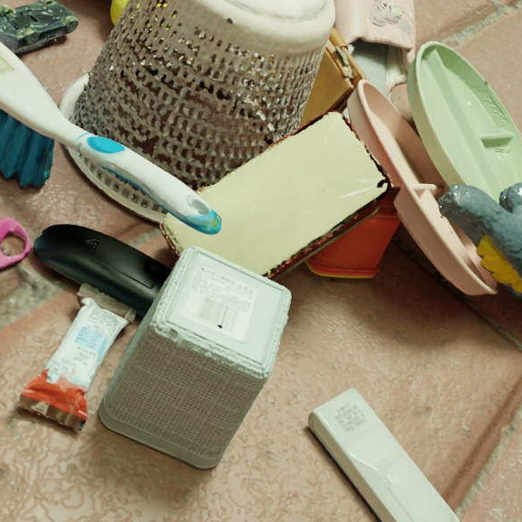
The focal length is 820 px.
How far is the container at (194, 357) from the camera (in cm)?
53.7
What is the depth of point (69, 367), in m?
0.538
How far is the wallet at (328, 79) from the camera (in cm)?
83.4
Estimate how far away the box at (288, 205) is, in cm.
62.5
